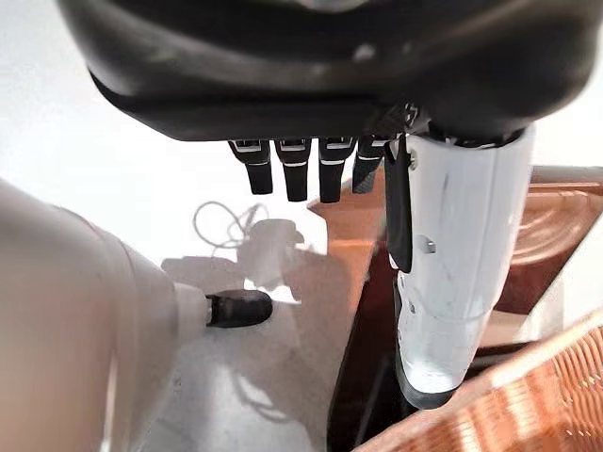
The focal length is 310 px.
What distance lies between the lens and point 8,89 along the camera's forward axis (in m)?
0.544

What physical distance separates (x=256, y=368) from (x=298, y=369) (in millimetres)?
71

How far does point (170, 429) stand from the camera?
1.571 feet

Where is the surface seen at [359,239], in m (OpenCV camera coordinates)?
(0.098, 0.037, 0.610)

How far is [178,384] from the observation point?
0.491m

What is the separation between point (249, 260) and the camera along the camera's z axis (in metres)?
0.553

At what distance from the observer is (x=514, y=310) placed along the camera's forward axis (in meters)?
0.611

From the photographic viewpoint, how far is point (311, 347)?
541 mm

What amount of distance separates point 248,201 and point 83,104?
34.4 centimetres

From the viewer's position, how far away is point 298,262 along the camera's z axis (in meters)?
0.572

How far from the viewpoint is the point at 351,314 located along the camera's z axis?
22.47 inches

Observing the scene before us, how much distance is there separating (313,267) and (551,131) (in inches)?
29.62

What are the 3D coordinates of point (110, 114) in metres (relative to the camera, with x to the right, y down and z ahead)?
(-0.366, -0.196, 0.563)

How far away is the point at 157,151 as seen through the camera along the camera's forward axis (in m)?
0.563

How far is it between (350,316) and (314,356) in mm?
95

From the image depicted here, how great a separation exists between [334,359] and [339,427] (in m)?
0.102

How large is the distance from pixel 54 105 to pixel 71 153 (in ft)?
0.331

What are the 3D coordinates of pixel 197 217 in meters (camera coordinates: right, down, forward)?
(-0.202, -0.006, 0.550)
